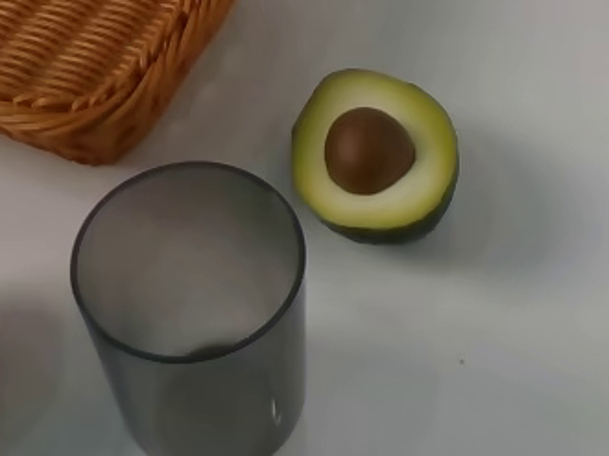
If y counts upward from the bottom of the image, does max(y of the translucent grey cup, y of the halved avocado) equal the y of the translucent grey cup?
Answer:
No
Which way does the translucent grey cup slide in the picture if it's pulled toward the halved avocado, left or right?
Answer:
Right
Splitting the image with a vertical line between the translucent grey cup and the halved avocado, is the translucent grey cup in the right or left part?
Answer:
Left
